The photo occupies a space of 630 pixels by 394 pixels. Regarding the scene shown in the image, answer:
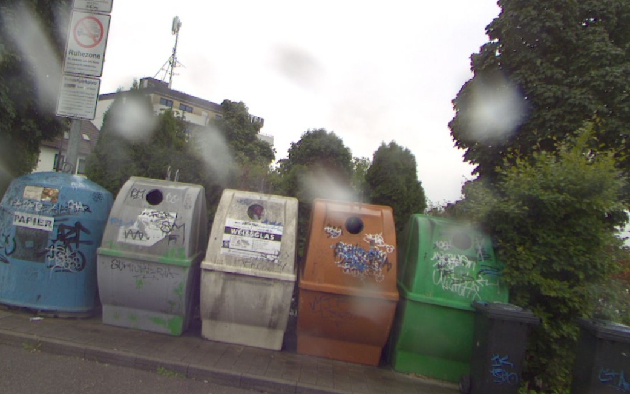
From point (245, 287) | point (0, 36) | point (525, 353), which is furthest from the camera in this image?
point (0, 36)

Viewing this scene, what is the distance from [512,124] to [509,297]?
4.93 meters

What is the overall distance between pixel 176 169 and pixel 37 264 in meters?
2.57

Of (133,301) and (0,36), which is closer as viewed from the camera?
(133,301)

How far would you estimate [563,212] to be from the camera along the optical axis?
6.30 meters

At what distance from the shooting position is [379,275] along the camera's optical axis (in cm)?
627

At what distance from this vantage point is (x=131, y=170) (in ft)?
27.2

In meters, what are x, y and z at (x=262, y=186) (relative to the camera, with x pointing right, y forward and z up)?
(-0.76, 8.64, 0.14)

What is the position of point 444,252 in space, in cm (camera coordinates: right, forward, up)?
(131, 639, -56)

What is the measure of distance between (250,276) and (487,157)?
6106 mm

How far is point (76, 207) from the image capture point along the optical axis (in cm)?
657

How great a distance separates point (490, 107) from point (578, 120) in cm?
275

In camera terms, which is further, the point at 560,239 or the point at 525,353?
the point at 560,239

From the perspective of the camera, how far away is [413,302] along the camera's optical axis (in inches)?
245

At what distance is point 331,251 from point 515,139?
5.42 metres

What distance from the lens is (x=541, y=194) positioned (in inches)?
244

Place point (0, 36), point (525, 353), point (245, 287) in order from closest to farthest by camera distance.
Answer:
point (525, 353), point (245, 287), point (0, 36)

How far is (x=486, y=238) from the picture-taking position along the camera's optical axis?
21.5 feet

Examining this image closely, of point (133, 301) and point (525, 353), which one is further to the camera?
point (133, 301)

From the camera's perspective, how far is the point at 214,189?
8.53 m

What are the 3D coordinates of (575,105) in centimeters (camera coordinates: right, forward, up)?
(391, 979, 133)

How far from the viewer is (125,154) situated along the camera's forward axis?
27.4 feet

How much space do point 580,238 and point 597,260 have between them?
26 cm
